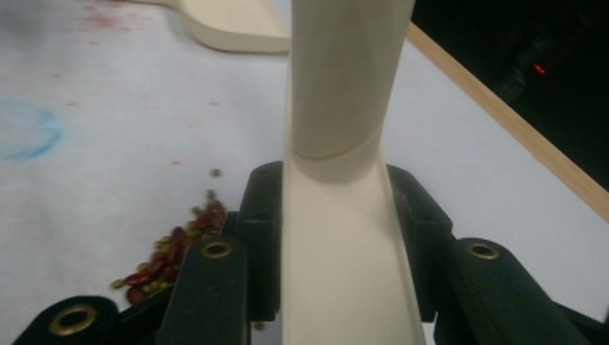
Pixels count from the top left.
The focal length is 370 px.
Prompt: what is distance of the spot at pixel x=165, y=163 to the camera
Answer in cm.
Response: 20.2 centimetres

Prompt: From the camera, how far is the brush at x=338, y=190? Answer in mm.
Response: 93 millimetres

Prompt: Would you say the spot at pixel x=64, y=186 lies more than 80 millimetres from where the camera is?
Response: yes

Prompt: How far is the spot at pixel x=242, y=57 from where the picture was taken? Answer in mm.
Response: 301 millimetres

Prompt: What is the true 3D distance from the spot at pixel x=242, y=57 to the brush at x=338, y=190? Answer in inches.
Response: 9.4 inches

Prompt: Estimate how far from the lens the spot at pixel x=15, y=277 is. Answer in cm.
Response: 14.0 centimetres

